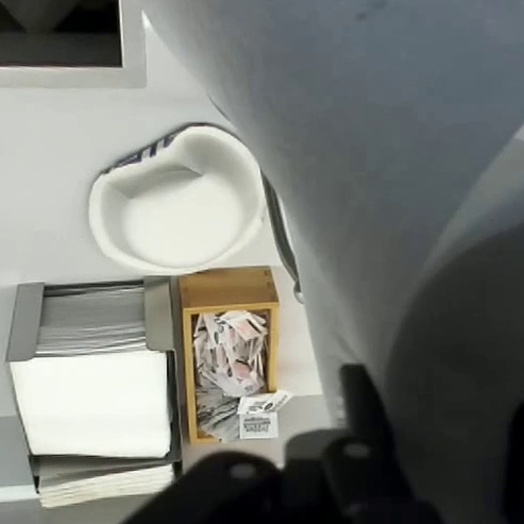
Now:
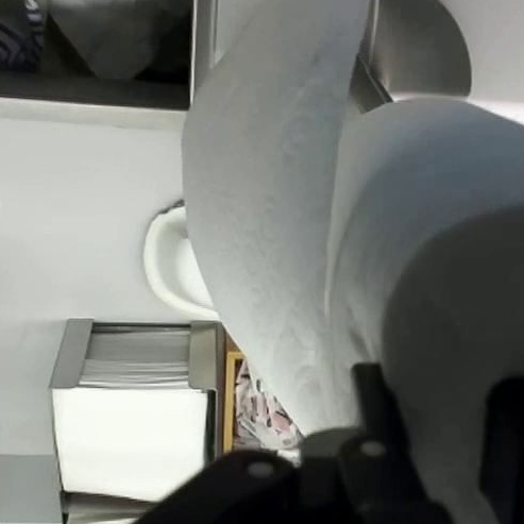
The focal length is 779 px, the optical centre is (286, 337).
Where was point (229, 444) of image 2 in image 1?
[191, 395]
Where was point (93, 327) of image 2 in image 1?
[44, 291]
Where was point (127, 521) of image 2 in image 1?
[98, 478]
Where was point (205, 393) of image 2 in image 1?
[164, 353]
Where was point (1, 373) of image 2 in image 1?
out of view
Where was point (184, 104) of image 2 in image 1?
[117, 58]
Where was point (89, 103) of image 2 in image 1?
[15, 65]
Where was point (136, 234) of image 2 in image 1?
[79, 195]
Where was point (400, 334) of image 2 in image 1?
moved
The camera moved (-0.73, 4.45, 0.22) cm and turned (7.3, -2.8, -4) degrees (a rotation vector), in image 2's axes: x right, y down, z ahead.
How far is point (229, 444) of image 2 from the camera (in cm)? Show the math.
Match in image 1: (191, 395)
Lens distortion: small
Without the rotation = (191, 395) rotated by (-7.3, 2.8, 4) degrees = (221, 490)
Disparity in y = 490 - 444 = 46 px
Pixels from centre = 490 - 337 = 153 px
Depth = (focal length * move down - pixels from centre * move ahead) / disparity = (779 * 4.45 - 153 * 0.22) / 46 = (3466.55 - 33.66) / 46 = 3432.89 / 46 = 74.6 cm
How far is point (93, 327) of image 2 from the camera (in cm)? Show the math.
Match in image 1: (44, 291)
Lens distortion: small
Without the rotation = (44, 291) rotated by (-7.3, 2.8, 4) degrees = (86, 375)
Disparity in y = 375 - 327 = 48 px
Pixels from centre = 375 - 337 = 38 px
Depth = (focal length * move down - pixels from centre * move ahead) / disparity = (779 * 4.45 - 38 * 0.22) / 48 = (3466.55 - 8.36) / 48 = 3458.19 / 48 = 72.0 cm
